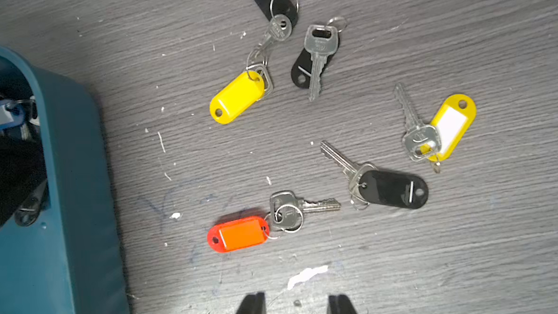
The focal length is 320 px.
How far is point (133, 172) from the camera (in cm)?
26.8
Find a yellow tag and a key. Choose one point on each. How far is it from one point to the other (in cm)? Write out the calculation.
Yellow tag: pixel (244, 90), depth ≈ 24.5 cm
Key: pixel (320, 42), depth ≈ 23.9 cm
Gap in the image plane ≈ 6.7 cm
Depth gap = 24.5 - 23.9 = 0.6 cm
Total distance = √(gap in the image plane² + depth gap²) = √(6.7² + 0.6²) = 6.7 cm
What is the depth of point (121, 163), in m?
0.269
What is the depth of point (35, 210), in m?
0.235
